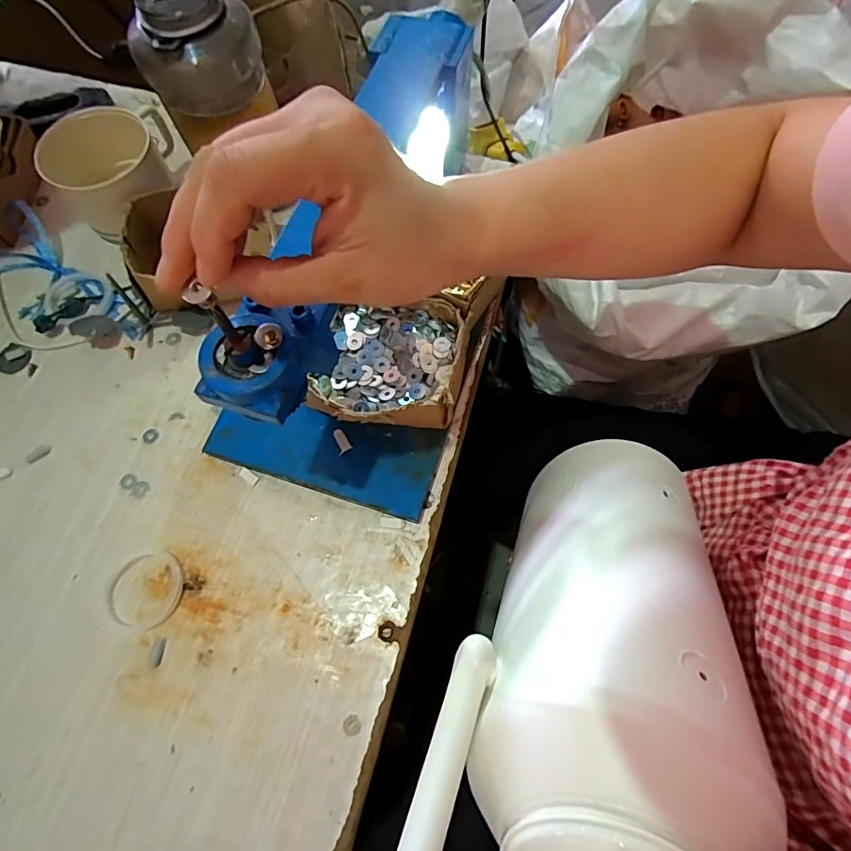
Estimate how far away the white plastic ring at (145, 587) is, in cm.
38.4
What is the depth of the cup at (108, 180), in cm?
50.0
